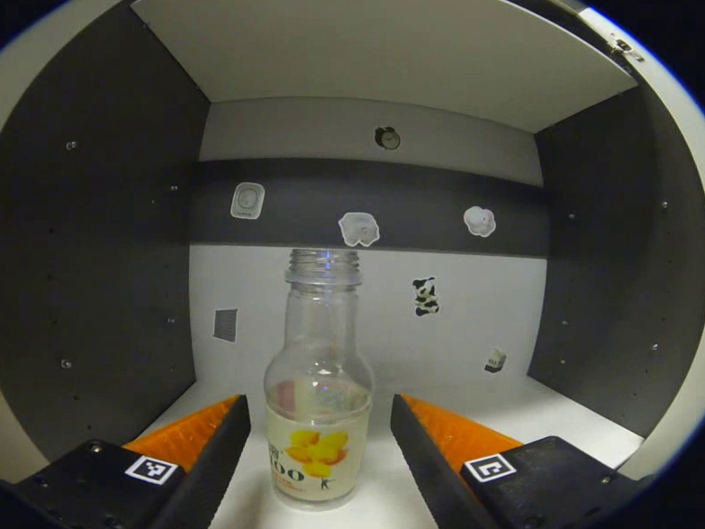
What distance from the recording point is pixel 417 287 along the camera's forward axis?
32.7 centimetres

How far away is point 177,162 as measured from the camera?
250mm

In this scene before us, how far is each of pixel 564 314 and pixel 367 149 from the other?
349mm

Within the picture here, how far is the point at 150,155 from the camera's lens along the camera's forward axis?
0.196 meters

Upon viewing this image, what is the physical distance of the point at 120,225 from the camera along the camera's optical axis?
0.168m

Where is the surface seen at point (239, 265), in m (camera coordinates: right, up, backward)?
(-0.128, -0.001, -0.308)

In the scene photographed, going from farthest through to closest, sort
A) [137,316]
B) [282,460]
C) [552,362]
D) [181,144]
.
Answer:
1. [552,362]
2. [181,144]
3. [137,316]
4. [282,460]

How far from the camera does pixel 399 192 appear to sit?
12.70 inches

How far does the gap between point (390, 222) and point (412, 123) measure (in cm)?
15.4

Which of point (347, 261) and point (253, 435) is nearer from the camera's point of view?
point (347, 261)

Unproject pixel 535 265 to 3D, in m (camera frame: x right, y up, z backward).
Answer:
(0.254, 0.001, -0.342)

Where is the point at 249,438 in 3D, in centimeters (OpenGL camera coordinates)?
(-9.1, -18.5, -21.1)

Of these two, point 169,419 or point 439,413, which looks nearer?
point 439,413

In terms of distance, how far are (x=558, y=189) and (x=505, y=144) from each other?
0.102 metres

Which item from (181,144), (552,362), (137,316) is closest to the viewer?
(137,316)

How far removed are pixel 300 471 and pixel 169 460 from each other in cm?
7.7

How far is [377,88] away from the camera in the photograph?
0.297 metres

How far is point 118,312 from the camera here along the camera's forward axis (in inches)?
6.56

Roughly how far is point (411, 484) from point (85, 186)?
1.122ft

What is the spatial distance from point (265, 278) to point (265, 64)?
28.1cm

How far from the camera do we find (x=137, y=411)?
0.168 metres

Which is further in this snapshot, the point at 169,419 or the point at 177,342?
the point at 177,342

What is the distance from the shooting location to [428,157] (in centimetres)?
32.6
